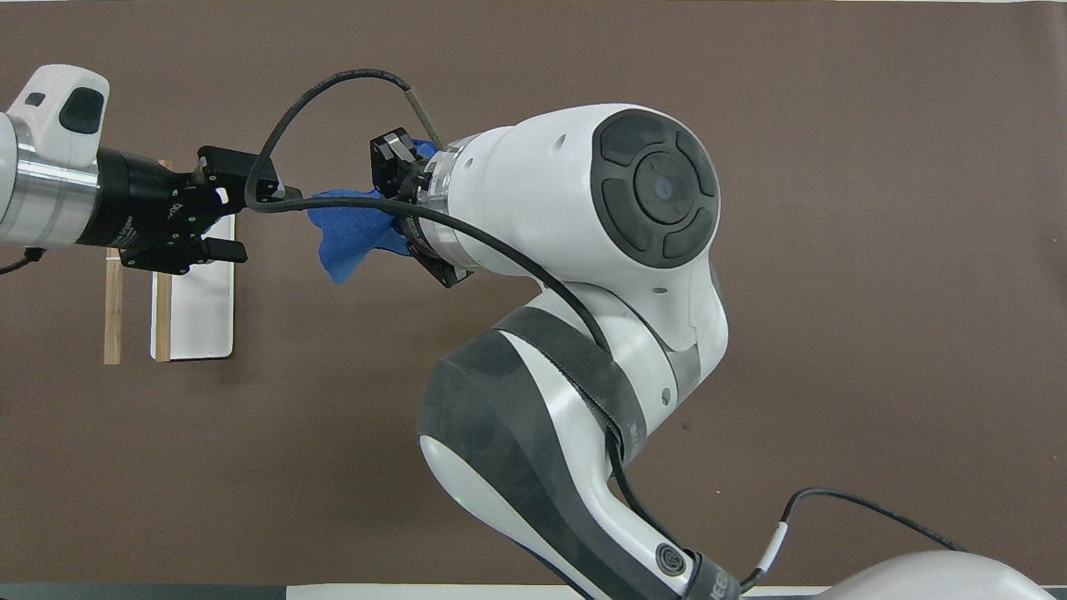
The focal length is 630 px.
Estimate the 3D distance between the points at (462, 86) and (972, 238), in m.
0.726
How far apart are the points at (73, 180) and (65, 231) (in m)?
0.035
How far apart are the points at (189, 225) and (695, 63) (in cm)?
66.1
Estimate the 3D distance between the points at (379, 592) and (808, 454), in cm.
58.3
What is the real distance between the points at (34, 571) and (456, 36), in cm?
89.0
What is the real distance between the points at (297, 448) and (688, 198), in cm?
72.6
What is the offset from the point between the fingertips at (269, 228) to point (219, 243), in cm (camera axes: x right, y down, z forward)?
-4.7, 1.5, -0.1
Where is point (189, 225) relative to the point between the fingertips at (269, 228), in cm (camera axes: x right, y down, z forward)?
-2.5, 0.3, -8.6
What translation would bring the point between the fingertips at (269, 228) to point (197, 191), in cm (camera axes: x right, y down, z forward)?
-1.0, -2.3, -9.9
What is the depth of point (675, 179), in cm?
27.6
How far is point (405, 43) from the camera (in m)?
0.889
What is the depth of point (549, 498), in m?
0.275
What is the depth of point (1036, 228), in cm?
85.7
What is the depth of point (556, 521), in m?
0.275
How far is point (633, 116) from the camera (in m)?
0.276
